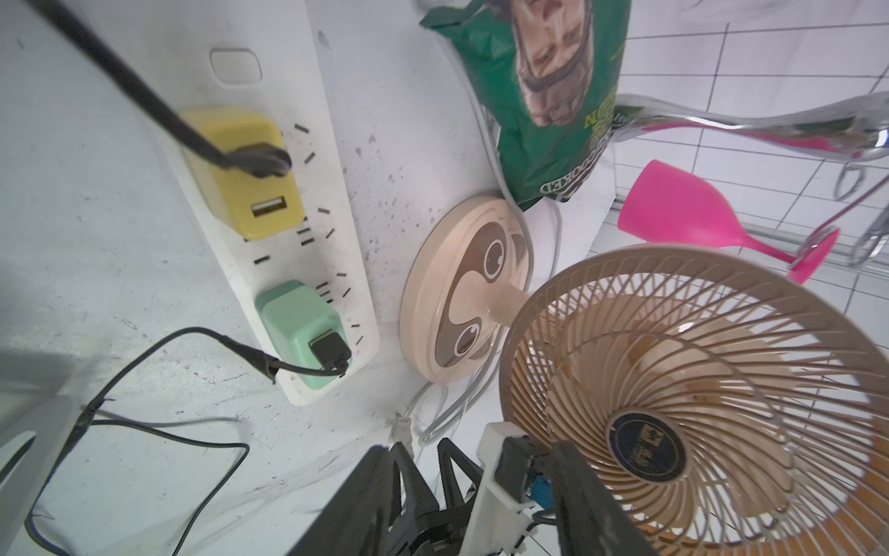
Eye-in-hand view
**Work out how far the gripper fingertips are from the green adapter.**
Approximately 10.5 cm

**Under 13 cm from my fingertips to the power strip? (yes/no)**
No

